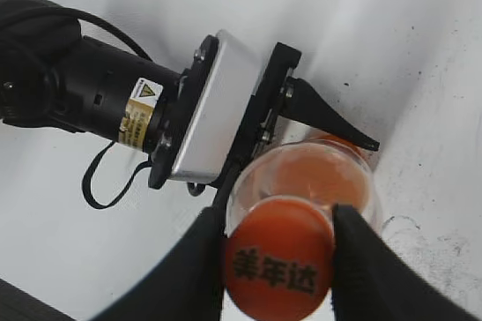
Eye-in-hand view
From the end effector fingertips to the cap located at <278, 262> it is 1.7 centimeters.
